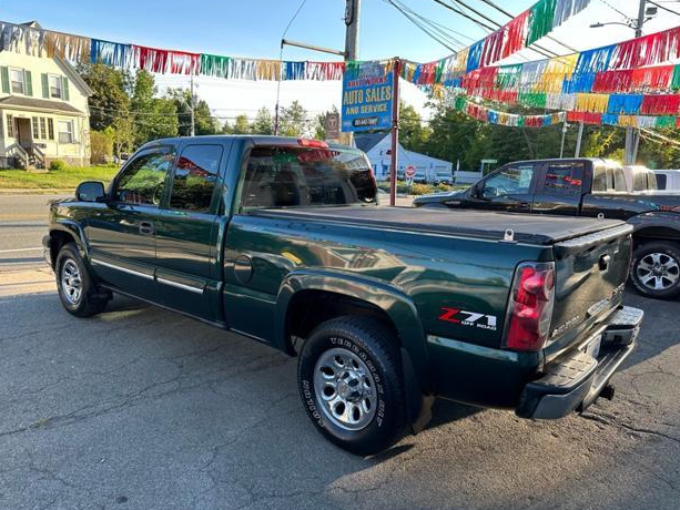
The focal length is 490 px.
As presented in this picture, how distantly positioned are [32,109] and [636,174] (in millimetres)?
34468

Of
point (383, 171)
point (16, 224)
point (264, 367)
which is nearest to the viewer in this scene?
point (264, 367)

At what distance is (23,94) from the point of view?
106 ft

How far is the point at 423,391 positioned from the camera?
8.68 ft

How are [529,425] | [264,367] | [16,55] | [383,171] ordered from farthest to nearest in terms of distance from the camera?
[383,171], [16,55], [264,367], [529,425]

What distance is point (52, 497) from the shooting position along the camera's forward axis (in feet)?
8.09

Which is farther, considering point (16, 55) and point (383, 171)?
point (383, 171)

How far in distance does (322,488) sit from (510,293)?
4.72ft

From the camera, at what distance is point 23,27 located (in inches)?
301

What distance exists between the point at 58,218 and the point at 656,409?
5.94 m

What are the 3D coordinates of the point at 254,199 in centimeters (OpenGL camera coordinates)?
(-65, 43, -373)

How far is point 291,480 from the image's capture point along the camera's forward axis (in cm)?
266

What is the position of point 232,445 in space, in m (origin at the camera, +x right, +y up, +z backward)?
(-0.66, -1.16, -2.98)

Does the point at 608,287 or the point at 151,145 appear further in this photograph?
the point at 151,145

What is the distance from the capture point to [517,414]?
7.80ft

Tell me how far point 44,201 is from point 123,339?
16448mm

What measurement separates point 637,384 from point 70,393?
4.45 m

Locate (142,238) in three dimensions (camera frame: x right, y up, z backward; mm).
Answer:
(-1719, 140, -4261)

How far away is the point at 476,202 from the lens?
8483 mm

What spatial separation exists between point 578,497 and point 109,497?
2450mm

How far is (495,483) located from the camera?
2.69 metres

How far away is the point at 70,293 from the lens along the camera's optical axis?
17.5 ft
